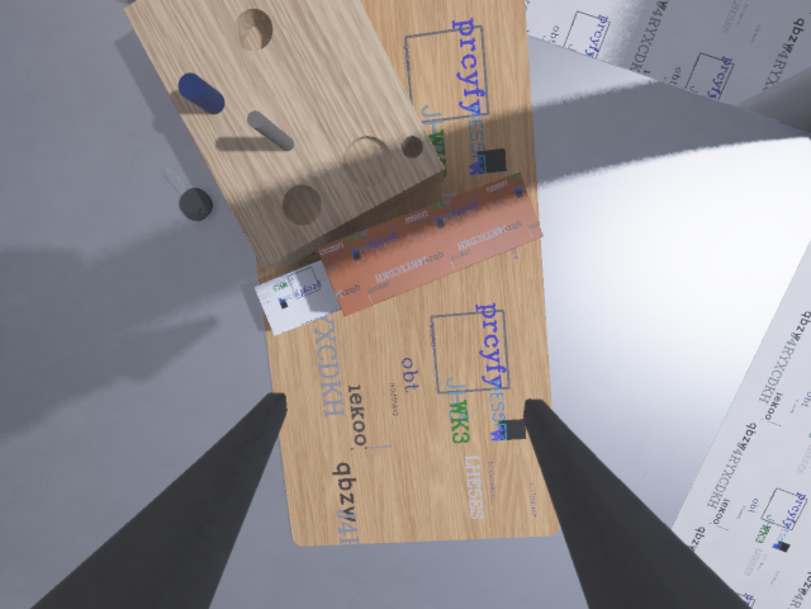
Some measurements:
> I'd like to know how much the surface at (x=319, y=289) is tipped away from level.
0°
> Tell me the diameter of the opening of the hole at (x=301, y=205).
3 centimeters
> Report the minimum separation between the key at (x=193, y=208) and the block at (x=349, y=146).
3 centimeters
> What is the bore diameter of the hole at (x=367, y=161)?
3 centimeters
